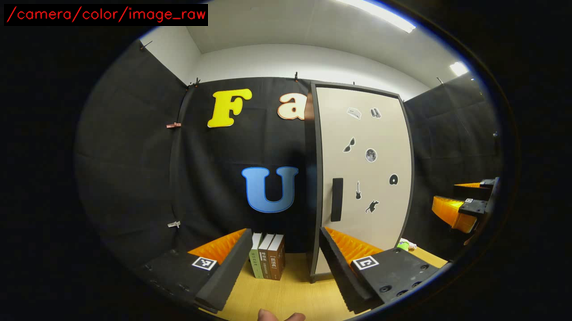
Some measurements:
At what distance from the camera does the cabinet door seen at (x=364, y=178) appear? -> The camera is 15.2 in from the cabinet door seen at (x=364, y=178).
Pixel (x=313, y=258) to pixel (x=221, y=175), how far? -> Roughly 27.5 in in a straight line.
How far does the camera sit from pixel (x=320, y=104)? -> About 16.5 in.
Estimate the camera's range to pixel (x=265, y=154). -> Close to 33.3 in.
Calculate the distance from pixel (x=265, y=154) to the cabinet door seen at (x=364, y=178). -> The distance is about 23.4 in.
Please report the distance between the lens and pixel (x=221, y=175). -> Pixel (x=221, y=175) sits about 31.3 in away.
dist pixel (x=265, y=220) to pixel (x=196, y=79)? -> ~52.7 in
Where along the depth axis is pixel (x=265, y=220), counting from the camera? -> Roughly 32.0 in.
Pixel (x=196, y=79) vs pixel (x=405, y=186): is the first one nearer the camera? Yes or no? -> No
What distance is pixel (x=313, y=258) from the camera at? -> Close to 15.9 in.
